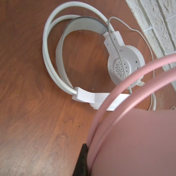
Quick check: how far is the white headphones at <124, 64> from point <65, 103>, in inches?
6.3
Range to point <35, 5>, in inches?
7.4
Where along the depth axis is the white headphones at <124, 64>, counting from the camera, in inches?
9.2
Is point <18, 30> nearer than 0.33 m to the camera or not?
yes
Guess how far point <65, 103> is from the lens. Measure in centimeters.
21.8
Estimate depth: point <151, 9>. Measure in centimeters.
36.9
